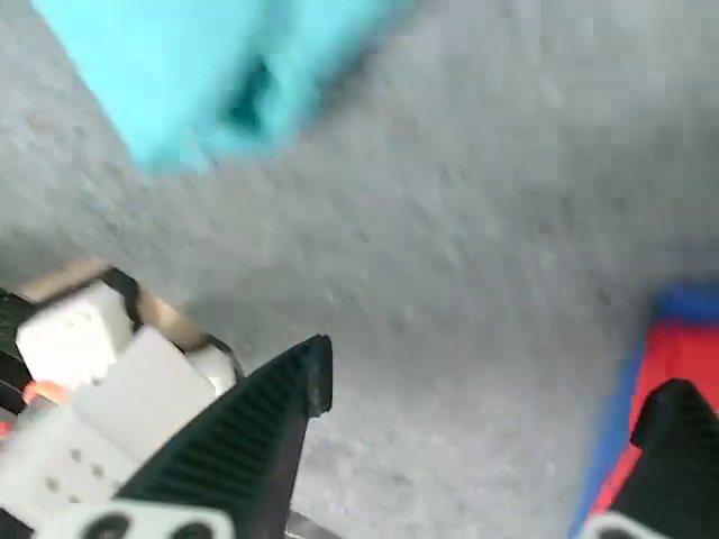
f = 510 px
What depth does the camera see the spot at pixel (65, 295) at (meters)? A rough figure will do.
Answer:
0.23
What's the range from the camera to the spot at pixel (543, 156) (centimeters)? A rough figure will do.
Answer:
16
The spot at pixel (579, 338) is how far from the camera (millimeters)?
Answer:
195
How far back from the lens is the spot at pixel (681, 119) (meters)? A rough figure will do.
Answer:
0.15
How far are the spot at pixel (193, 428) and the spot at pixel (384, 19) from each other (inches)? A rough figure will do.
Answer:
5
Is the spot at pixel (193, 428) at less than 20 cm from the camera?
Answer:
yes
